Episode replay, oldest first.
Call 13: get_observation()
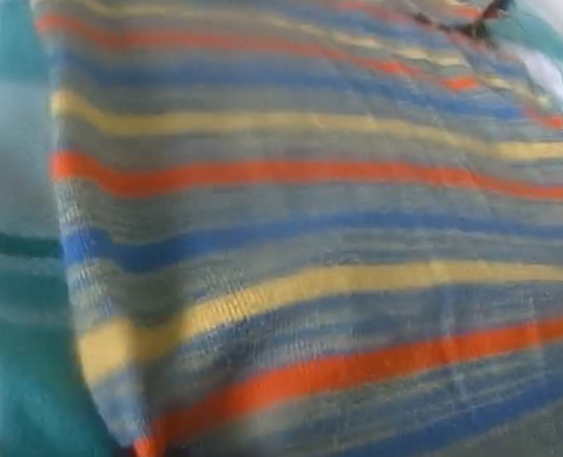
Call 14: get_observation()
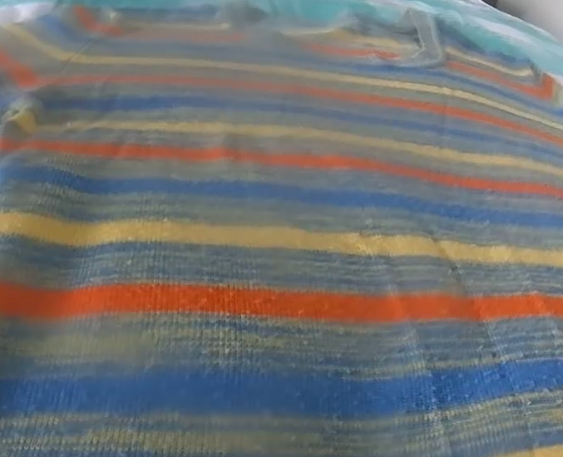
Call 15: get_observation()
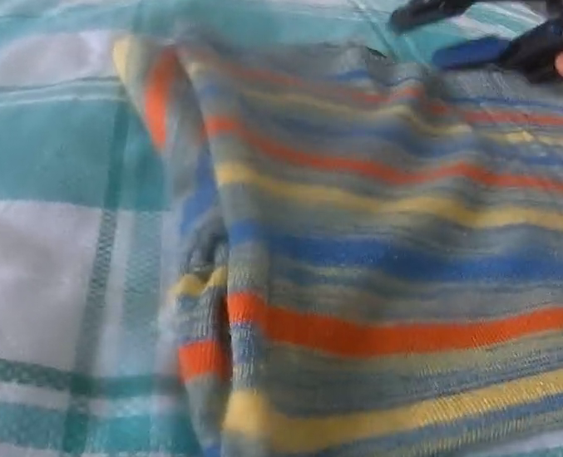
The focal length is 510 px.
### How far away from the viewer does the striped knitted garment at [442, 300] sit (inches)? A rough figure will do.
6

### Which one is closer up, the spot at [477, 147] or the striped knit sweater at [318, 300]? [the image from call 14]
striped knit sweater at [318, 300]

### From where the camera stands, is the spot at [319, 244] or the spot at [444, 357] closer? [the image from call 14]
spot at [444, 357]

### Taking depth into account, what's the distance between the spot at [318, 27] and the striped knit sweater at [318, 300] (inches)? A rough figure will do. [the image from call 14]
11

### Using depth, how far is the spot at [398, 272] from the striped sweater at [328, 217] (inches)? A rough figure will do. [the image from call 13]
1

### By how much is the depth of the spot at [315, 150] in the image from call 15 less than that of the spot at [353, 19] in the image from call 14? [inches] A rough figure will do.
7

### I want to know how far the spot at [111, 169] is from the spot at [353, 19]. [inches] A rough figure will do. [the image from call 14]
11

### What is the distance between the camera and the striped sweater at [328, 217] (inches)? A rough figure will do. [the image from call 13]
7

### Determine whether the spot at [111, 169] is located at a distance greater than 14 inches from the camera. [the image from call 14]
no

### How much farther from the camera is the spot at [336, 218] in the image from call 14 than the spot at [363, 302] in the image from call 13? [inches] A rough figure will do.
1

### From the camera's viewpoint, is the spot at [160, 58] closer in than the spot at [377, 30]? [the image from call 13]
yes

